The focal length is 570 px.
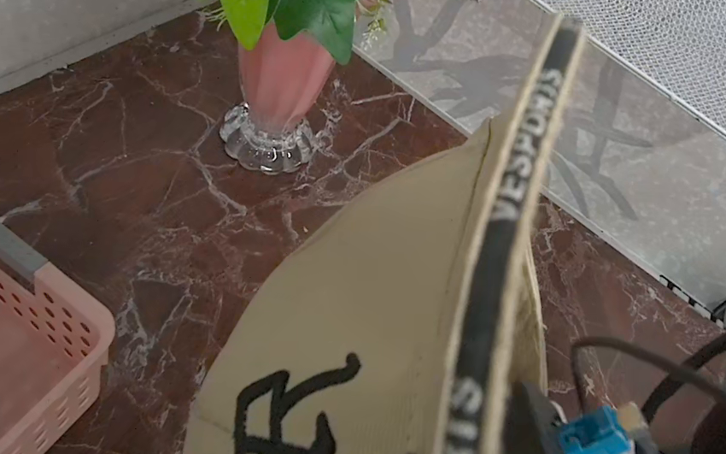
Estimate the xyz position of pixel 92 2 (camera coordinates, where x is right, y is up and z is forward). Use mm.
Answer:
(-275, 220, 612)

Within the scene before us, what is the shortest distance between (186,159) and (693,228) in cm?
57.8

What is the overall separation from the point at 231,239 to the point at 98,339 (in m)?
0.168

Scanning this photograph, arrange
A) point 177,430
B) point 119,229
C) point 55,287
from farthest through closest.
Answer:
point 119,229 > point 177,430 > point 55,287

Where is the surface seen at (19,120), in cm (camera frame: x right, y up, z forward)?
(-29.6, 9.0, 53.6)

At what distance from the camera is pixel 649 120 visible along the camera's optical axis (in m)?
0.622

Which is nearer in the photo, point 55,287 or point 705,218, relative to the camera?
point 55,287

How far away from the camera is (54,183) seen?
0.511 metres

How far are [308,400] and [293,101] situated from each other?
1.327 ft

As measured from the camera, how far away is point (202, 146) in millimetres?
575

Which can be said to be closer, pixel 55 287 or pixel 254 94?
pixel 55 287

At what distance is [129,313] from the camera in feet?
1.537

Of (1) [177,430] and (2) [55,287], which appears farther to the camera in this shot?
(1) [177,430]

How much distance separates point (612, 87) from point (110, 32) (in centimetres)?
55.5

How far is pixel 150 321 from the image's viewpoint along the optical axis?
0.469 meters

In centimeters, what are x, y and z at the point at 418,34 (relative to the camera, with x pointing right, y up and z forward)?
(7.5, 24.0, 73.9)

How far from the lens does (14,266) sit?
0.385 m

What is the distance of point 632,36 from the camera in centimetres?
57.0

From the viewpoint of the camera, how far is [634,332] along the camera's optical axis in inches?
23.25

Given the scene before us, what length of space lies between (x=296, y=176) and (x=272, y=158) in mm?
30

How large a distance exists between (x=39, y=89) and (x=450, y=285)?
58.3cm

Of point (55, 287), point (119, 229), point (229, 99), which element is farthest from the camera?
point (229, 99)

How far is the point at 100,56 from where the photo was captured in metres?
0.604
